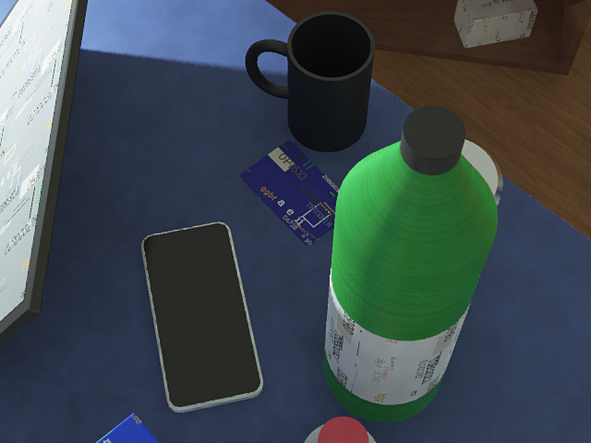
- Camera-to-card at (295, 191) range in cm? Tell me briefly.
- The depth of the card at (295, 191) is 83.8 centimetres.
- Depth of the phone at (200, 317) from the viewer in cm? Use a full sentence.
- Seen from the camera, the phone at (200, 317) lies at a depth of 77.6 centimetres.
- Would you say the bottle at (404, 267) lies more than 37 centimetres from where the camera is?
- yes
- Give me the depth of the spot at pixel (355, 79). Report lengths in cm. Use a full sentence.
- The picture puts the spot at pixel (355, 79) at a depth of 77.9 centimetres.
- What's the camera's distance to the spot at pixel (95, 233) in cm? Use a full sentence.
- From the viewpoint of this photo, the spot at pixel (95, 233) is 82.0 centimetres away.
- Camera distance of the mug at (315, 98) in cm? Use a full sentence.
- In camera coordinates, the mug at (315, 98) has a depth of 79.4 centimetres.
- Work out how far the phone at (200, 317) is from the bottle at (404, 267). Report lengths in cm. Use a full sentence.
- In the real scene, the phone at (200, 317) and the bottle at (404, 267) are separated by 27.5 centimetres, point to point.
